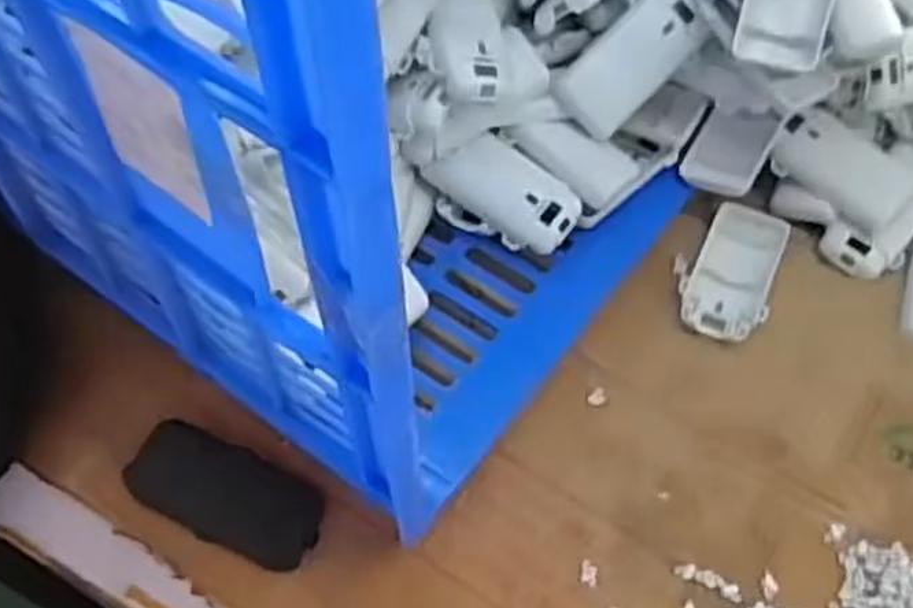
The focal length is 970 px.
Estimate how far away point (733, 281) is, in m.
0.60
